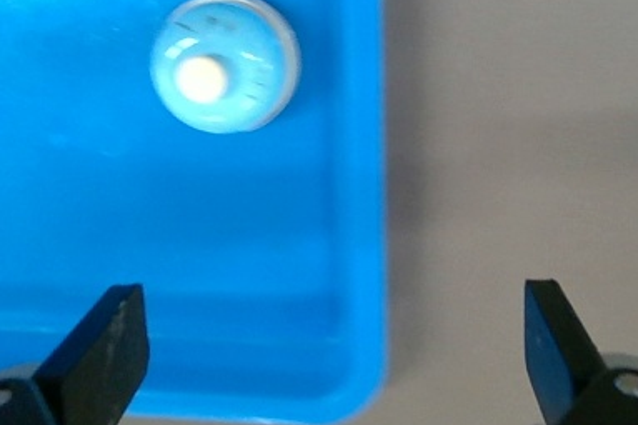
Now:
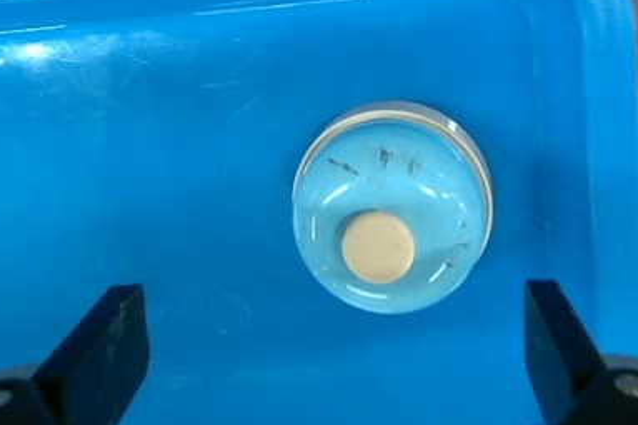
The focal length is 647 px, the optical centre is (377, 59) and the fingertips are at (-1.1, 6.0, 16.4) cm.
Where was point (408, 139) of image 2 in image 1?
[230, 12]
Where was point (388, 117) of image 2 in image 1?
[223, 0]
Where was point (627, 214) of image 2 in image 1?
[367, 70]
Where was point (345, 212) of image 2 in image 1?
[183, 56]
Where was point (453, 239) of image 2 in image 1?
[253, 79]
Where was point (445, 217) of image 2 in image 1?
[249, 64]
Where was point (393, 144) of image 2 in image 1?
[219, 14]
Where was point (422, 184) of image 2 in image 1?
[235, 40]
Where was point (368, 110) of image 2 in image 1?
out of view
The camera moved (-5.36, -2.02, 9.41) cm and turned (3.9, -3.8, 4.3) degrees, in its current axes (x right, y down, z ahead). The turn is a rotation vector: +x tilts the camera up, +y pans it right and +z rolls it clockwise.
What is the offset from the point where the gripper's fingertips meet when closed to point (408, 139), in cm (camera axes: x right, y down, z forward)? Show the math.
In image 1: (230, 12)
Lens distortion: small
Without the rotation = (230, 12) rotated by (-3.9, 3.8, -4.3) degrees = (273, 66)
Shift in x = 273 − 408 = -135 px
Pixels from centre = 273 − 377 = -104 px
Depth = (focal length × move right − pixels from centre × move ahead) ÷ shift = (647 × (-5.36) − (-104) × 9.41) ÷ (-135) = (-3467.92 − (-978.64)) ÷ (-135) = -2489.28 ÷ (-135) = 18.4 cm
Right of the camera = (x − centre x) × depth ÷ focal length = (408 − 377) × 18.4 ÷ 647 = 0.9 cm
Down from the camera = (y − centre y) × depth ÷ focal length = (139 − 59) × 18.4 ÷ 647 = 2.3 cm
Offset = (right, down, depth) − fingertips = (0.9, 2.3, 18.4) − (-1.1, 6.0, 16.4) = (2.0, -3.7, 2.0) cm
Between the fingers? no
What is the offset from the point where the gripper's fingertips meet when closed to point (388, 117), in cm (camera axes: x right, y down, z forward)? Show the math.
In image 1: (223, 0)
Lens distortion: small
Without the rotation = (223, 0) rotated by (-3.9, 3.8, -4.3) degrees = (266, 55)
Shift in x = 266 − 388 = -122 px
Pixels from centre = 266 − 377 = -111 px
Depth = (focal length × move right − pixels from centre × move ahead) ÷ shift = (647 × (-5.36) − (-111) × 9.41) ÷ (-122) = (-3467.92 − (-1044.51)) ÷ (-122) = -2423.41 ÷ (-122) = 19.9 cm
Right of the camera = (x − centre x) × depth ÷ focal length = (388 − 377) × 19.9 ÷ 647 = 0.3 cm
Down from the camera = (y − centre y) × depth ÷ focal length = (117 − 59) × 19.9 ÷ 647 = 1.8 cm
Offset = (right, down, depth) − fingertips = (0.3, 1.8, 19.9) − (-1.1, 6.0, 16.4) = (1.4, -4.2, 3.5) cm
Between the fingers? no
